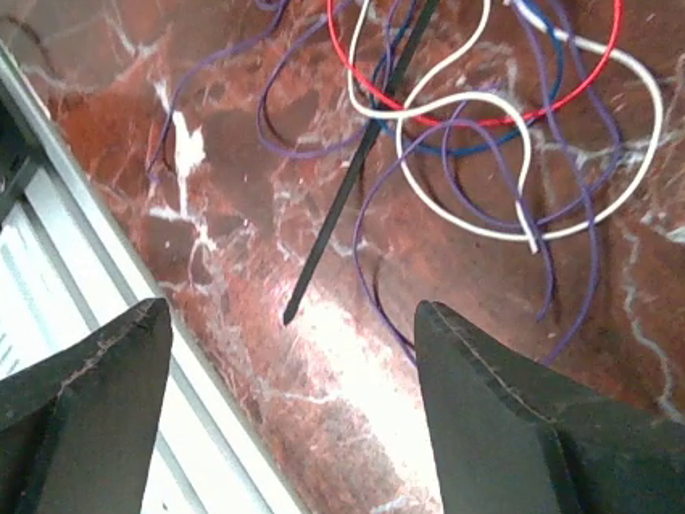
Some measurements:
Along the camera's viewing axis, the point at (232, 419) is 28.5 cm out.
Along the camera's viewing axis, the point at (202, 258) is 30.8 cm out.
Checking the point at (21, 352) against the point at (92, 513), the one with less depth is the point at (92, 513).
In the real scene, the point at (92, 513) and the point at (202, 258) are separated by 22.1 cm, point to point.
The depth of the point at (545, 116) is 23.7 cm.
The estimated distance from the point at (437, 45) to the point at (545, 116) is 5.6 cm.
